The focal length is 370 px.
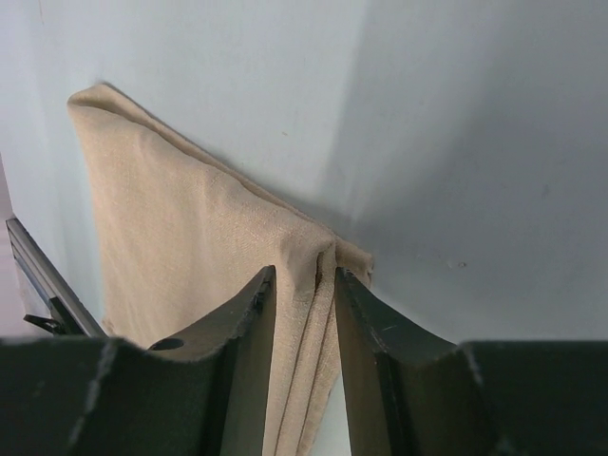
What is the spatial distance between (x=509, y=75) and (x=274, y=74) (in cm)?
10.2

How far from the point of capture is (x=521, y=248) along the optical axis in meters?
0.123

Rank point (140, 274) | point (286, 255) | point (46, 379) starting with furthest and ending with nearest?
point (140, 274), point (286, 255), point (46, 379)

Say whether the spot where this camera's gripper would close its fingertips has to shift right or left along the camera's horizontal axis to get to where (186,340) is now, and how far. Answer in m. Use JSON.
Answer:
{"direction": "left", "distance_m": 0.023}

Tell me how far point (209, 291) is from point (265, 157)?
0.099m

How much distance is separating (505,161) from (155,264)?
251mm

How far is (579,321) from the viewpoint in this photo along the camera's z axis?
0.384 ft

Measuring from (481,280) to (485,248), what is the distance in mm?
13

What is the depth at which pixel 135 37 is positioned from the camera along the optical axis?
0.239 metres

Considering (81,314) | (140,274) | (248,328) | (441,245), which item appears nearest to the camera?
(248,328)

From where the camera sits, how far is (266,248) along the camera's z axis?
0.182 m

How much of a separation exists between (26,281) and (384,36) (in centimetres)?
72.1

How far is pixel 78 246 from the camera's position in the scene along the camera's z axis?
1.342 ft

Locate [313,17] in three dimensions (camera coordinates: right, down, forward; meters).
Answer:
(0.004, -0.088, 0.152)

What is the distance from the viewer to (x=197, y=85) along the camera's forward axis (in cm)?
21.2

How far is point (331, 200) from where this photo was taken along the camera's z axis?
6.57 inches

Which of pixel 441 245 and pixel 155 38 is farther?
pixel 155 38

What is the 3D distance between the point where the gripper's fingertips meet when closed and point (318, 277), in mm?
23

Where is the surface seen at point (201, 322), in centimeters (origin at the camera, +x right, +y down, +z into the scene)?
(-2.5, 2.2, 8.9)

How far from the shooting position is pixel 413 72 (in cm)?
13.2

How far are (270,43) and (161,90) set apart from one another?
0.329 feet

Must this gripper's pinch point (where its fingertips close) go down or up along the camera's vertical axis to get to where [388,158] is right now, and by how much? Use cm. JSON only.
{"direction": "up", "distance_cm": 4.5}

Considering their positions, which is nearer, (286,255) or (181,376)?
(181,376)

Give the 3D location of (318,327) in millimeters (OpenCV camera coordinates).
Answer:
(6, 47, 178)

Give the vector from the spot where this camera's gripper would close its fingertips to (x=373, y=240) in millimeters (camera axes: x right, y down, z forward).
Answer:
(31, -12, 9)

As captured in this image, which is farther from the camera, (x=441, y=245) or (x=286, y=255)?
(x=286, y=255)

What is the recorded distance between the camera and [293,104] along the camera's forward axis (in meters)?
0.171
